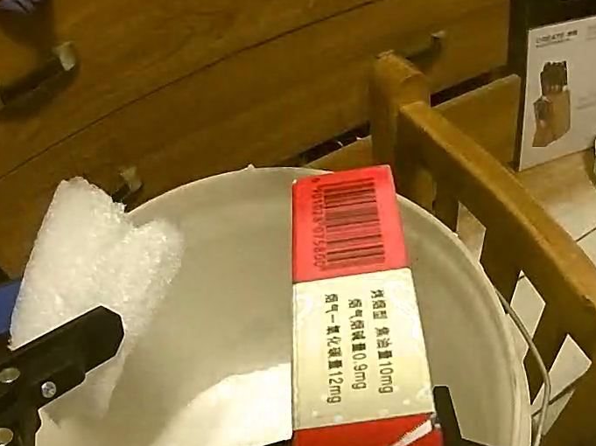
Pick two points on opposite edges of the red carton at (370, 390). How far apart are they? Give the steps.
Physical size ≈ 2.5 cm
Endpoints: (292, 390), (432, 390)
Apparent size = 432 - 292 = 140 px
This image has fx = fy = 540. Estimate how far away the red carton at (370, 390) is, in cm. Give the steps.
Distance = focal length * physical size / apparent size = 540 * 2.5 / 140 = 9.6 cm
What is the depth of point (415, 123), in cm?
30.5
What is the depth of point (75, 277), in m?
0.159
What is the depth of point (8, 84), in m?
0.414
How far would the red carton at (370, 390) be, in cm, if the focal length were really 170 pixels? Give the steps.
Distance = focal length * physical size / apparent size = 170 * 2.5 / 140 = 3.0 cm
